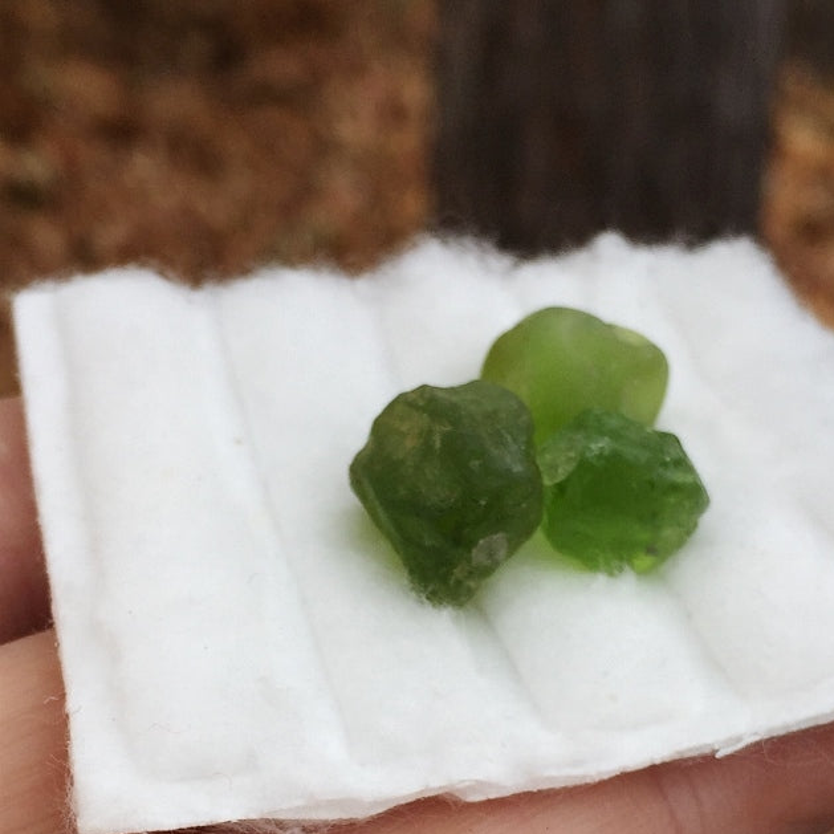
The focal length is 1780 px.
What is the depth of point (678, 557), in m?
0.131
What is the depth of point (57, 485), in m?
0.130
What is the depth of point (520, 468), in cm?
12.2
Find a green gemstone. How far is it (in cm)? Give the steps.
Position in the image: (451, 483)
Opposite edges: (451, 605), (454, 387)
Apparent size = √((454 - 451)² + (605 - 387)²) = 218 px
Real size ≈ 1.5 cm
Distance = focal length · real size / apparent size = 1780 · 1.5 / 218 = 12.2 cm
